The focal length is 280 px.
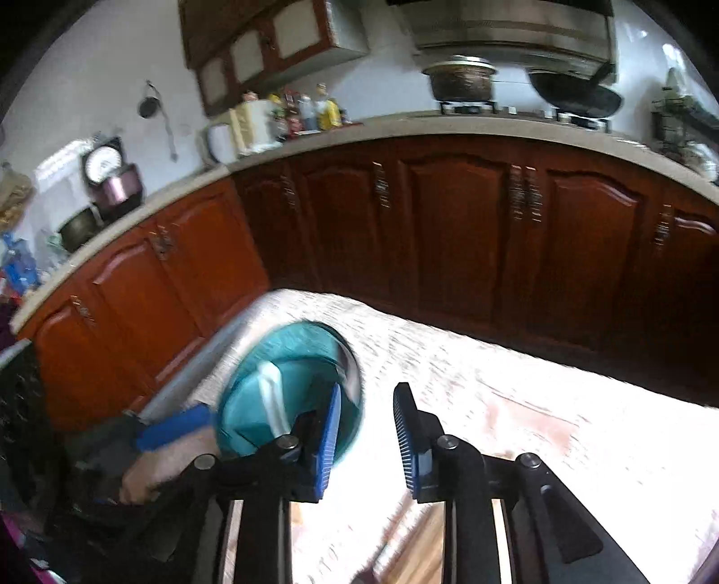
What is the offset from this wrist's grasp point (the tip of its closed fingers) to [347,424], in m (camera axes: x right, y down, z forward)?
(-0.012, 0.029, 0.031)

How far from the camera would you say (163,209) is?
0.85 meters

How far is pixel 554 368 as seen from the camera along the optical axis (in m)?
0.23

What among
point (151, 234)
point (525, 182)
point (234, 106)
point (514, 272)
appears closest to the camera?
point (525, 182)

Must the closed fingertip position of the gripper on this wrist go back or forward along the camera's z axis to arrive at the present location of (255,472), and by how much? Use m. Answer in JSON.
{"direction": "back", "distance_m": 0.061}

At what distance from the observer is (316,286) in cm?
126.0

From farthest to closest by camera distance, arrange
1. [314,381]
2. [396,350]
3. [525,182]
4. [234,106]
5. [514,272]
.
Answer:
1. [234,106]
2. [514,272]
3. [525,182]
4. [396,350]
5. [314,381]

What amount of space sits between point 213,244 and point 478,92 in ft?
4.00

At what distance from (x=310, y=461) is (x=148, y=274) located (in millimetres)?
1189

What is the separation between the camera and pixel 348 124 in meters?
1.05

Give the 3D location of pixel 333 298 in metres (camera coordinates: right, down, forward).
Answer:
(-0.044, -0.026, 0.384)

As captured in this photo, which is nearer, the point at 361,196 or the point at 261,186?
the point at 361,196

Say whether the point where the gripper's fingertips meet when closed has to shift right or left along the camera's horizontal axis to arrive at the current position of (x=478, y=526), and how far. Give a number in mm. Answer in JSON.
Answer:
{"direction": "right", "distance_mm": 26}

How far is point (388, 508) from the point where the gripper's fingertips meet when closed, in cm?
16.0

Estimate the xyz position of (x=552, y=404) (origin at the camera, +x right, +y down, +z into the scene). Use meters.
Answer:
(0.180, 0.084, 0.211)

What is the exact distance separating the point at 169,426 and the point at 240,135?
1.48m

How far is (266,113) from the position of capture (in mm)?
1079

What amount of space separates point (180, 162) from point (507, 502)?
6.315ft

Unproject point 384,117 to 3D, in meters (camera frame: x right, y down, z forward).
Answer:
(0.096, -0.962, 1.076)

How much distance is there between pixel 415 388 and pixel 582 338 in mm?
781

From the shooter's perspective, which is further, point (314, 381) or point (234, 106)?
point (234, 106)

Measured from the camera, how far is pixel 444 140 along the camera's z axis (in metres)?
0.59

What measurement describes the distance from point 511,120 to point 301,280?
3.585 feet

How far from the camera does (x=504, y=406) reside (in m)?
0.24

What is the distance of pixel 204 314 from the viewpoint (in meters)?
1.15

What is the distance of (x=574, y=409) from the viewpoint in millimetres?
197
